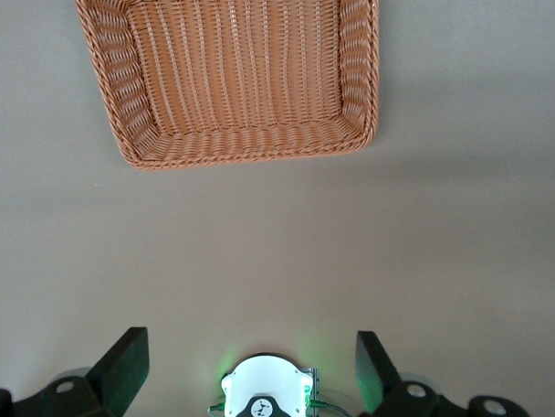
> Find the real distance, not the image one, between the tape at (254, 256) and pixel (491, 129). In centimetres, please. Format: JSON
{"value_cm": null}
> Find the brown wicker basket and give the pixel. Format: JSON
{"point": [363, 101]}
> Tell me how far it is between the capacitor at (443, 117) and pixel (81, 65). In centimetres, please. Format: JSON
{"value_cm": null}
